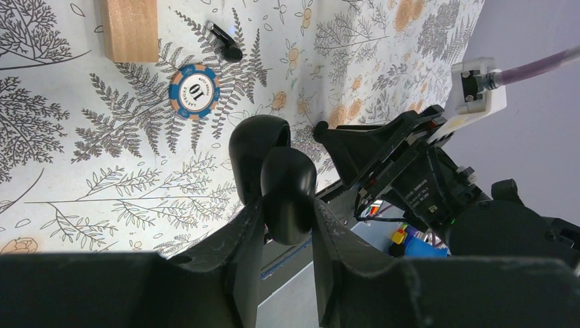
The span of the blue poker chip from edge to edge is 38 millimeters.
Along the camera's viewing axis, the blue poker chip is 209 millimeters out.
